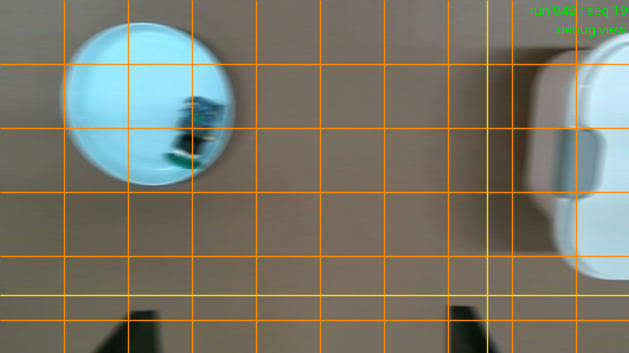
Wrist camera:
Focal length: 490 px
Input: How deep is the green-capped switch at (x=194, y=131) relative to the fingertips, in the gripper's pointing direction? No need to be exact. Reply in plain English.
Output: Estimated 380 millimeters.
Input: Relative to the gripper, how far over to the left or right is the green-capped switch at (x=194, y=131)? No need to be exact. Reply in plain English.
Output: 148 millimeters to the left, approximately.
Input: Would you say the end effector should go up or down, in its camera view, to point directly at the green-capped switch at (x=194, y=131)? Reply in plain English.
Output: That's a move up.
